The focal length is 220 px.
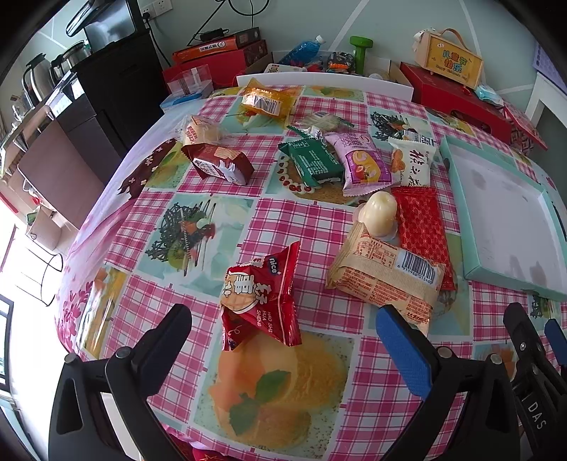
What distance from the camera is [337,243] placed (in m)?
0.206

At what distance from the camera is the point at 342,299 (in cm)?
17.8

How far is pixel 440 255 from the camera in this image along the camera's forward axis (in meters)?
0.174

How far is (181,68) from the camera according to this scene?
0.466 m

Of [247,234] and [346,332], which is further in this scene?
[247,234]

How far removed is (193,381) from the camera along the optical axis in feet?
0.500

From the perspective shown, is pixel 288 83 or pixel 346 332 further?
pixel 288 83

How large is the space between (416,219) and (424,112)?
0.961ft

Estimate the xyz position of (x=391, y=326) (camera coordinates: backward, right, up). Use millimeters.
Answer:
(-88, 51, -39)

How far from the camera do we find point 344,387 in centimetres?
14.1

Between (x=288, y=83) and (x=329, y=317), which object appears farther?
(x=288, y=83)

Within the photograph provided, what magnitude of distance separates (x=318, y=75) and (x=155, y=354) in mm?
517

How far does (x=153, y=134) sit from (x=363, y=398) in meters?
0.541

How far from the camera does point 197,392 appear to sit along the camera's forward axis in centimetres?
14.7

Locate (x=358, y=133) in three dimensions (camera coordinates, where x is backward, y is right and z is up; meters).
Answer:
(-0.240, 0.096, 0.140)

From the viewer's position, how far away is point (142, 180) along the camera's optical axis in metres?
0.291

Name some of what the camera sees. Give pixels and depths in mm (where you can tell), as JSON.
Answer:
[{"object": "beige barcoded packet", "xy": [386, 277], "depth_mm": 150}, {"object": "red snack packet", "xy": [262, 301], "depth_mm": 135}, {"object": "yellow jelly cup", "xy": [379, 212], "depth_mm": 184}, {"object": "red patterned bar", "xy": [421, 227], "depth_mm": 191}, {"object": "black cabinet", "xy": [117, 82]}]

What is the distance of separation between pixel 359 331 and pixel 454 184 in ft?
0.738
